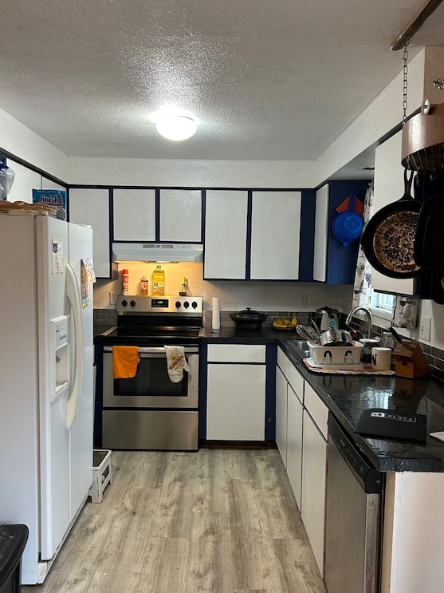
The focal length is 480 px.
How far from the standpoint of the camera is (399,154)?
7.20 feet

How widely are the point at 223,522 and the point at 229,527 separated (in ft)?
0.22

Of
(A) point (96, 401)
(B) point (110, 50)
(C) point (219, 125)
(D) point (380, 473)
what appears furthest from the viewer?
(A) point (96, 401)

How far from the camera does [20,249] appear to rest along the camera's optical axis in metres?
2.04

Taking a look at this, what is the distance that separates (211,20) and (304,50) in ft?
1.52

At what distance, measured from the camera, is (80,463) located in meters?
2.59

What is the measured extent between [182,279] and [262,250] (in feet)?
2.65

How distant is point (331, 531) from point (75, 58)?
2310 millimetres

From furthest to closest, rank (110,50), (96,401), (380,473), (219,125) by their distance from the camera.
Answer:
(96,401)
(219,125)
(110,50)
(380,473)

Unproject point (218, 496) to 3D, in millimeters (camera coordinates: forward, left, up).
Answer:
(3041, 21, -1286)

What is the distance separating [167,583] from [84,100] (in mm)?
2548

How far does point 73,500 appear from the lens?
8.17ft

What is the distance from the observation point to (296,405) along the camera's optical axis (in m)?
2.86

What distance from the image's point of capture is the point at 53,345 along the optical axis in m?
2.14

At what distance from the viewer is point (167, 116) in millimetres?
2865

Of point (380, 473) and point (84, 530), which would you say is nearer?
point (380, 473)

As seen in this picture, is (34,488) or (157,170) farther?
(157,170)

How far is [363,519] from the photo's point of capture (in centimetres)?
148

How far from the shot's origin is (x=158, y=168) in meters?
4.19

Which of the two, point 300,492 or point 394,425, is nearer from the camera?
point 394,425

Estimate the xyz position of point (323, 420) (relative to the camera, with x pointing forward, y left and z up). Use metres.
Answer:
(2.14, -0.46, -0.56)

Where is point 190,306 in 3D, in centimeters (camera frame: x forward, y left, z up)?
(429, 28, -9)

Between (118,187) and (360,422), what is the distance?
125 inches
